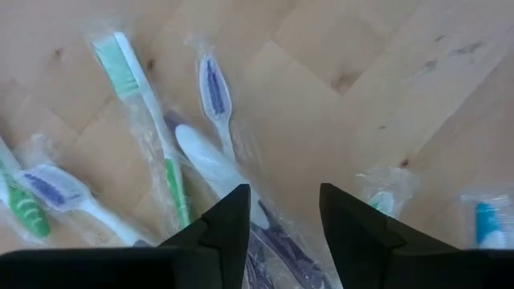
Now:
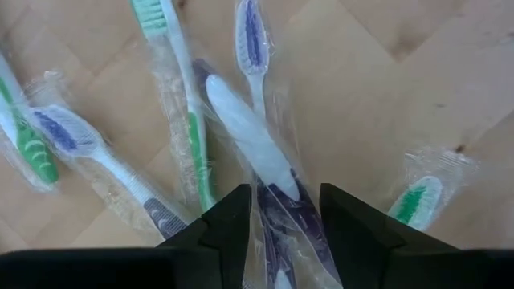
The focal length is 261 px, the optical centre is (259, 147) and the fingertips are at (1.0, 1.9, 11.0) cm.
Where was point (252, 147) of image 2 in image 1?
[223, 184]
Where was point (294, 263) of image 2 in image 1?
[274, 285]
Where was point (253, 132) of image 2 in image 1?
[223, 172]
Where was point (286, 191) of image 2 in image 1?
[255, 221]
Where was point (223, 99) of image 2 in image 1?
[191, 148]
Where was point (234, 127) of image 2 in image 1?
[205, 169]
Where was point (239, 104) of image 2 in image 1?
[209, 148]
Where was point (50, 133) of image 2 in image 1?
[40, 192]
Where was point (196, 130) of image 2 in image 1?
[173, 174]
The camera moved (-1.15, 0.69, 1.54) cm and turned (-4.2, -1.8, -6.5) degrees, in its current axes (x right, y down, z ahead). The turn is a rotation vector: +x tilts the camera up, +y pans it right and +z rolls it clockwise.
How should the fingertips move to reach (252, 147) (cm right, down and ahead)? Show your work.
In image 1: (223, 184)
Lens distortion: small
Corrected for the turn = (223, 184) rotated by (4.2, 1.8, 6.5) degrees = (229, 161)
Shift in x = 229 - 252 = -23 px
Pixels from centre = 229 - 259 = -30 px
Depth = (focal length · move right - pixels from centre · move ahead) / shift = (261 · (-1.15) - (-30) · 1.54) / (-23) = (-300.15 - (-46.2)) / (-23) = -253.95 / (-23) = 11.0 cm
Right of the camera = (x - centre x) · depth / focal length = (252 - 259) · 11.0 / 261 = -0.3 cm
Down from the camera = (y - centre y) · depth / focal length = (147 - 147) · 11.0 / 261 = 0.0 cm
Offset = (right, down, depth) - fingertips = (-0.3, 0.0, 11.0) - (1.0, 1.9, 11.0) = (-1.3, -1.9, 0.0) cm
Would closing now pinch that exact spot? maybe
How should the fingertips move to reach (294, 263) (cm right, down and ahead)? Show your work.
In image 1: (274, 285)
Lens distortion: small
Corrected for the turn = (274, 285) rotated by (4.2, 1.8, 6.5) degrees = (267, 263)
Shift in x = 267 - 294 = -27 px
Pixels from centre = 267 - 259 = 8 px
Depth = (focal length · move right - pixels from centre · move ahead) / shift = (261 · (-1.15) - 8 · 1.54) / (-27) = (-300.15 - 12.32) / (-27) = -312.47 / (-27) = 11.6 cm
Right of the camera = (x - centre x) · depth / focal length = (294 - 259) · 11.6 / 261 = 1.6 cm
Down from the camera = (y - centre y) · depth / focal length = (263 - 147) · 11.6 / 261 = 5.2 cm
Offset = (right, down, depth) - fingertips = (1.6, 5.2, 11.6) - (1.0, 1.9, 11.0) = (0.6, 3.3, 0.6) cm
Would closing now pinch that exact spot? no
